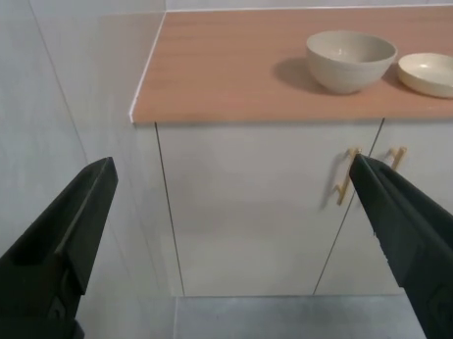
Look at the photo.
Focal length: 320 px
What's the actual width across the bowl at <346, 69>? I'd estimate 12.2 centimeters.
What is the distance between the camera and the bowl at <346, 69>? Maybe 48.0 centimeters.
